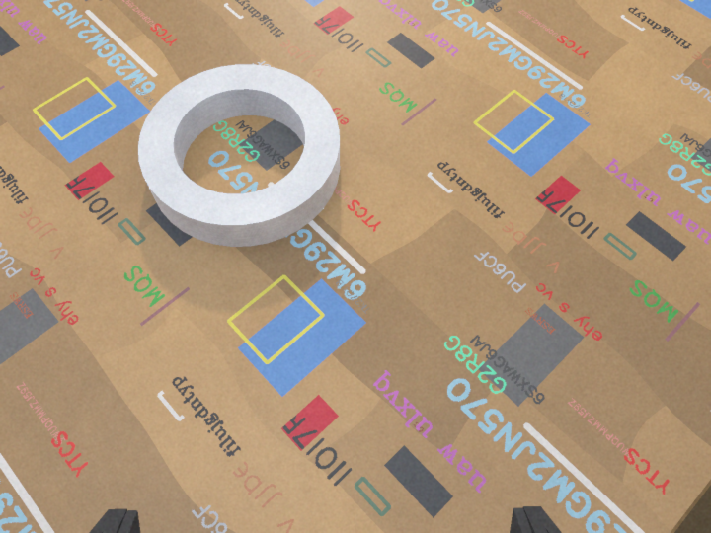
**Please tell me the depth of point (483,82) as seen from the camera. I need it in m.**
~0.423m

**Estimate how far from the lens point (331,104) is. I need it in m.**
~0.413m

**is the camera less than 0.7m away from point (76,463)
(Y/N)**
Y

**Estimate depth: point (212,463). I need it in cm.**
~31.0cm

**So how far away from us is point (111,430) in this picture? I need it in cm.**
~31.6cm

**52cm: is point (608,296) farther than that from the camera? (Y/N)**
N

